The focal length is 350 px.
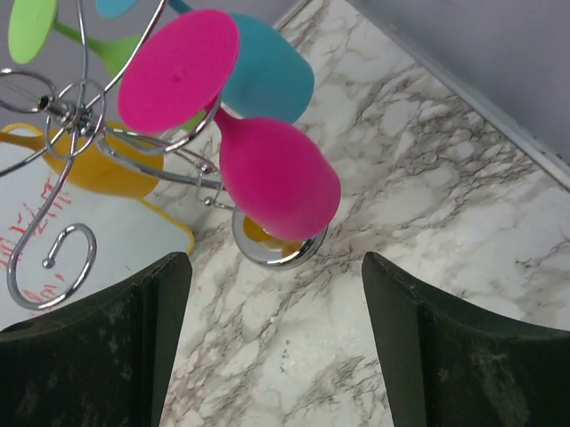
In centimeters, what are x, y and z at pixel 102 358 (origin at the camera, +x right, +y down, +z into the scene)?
(-4.3, 3.3, 8.0)

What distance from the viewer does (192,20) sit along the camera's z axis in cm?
17.9

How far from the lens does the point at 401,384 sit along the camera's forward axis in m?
0.099

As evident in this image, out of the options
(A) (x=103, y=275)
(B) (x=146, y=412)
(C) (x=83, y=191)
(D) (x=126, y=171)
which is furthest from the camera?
(A) (x=103, y=275)

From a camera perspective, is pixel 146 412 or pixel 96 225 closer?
pixel 146 412

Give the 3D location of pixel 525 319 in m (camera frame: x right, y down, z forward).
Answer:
(0.252, 0.110, 0.366)

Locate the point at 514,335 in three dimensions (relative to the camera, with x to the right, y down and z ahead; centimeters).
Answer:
(4.0, 2.1, 6.1)

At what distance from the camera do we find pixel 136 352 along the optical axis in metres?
0.097

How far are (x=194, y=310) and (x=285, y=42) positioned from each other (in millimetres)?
406

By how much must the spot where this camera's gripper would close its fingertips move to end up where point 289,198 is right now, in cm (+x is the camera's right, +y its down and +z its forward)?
(0.7, -3.2, 9.6)

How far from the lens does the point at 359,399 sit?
1.358 feet

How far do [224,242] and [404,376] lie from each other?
468mm

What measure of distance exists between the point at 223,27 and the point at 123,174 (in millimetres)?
238

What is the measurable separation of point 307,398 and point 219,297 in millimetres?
189

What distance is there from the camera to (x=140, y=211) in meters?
0.496

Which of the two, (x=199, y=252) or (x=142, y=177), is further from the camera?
(x=199, y=252)

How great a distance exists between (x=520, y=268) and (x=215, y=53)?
383 mm

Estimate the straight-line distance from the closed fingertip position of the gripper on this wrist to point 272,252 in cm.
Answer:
33.6

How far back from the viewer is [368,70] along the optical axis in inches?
20.05

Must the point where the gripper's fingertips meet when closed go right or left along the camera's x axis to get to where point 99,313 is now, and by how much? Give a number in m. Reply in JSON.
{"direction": "left", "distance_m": 0.039}

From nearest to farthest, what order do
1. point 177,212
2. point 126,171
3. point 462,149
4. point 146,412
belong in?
point 146,412 → point 126,171 → point 462,149 → point 177,212

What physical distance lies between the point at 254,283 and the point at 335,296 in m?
0.123

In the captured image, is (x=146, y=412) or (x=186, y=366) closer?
(x=146, y=412)

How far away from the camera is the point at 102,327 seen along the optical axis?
0.080 m

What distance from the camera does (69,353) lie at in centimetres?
6.8

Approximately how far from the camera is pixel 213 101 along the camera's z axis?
178 mm

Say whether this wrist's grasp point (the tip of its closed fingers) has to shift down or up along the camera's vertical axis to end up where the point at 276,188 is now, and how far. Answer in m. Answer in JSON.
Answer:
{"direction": "up", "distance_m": 0.038}
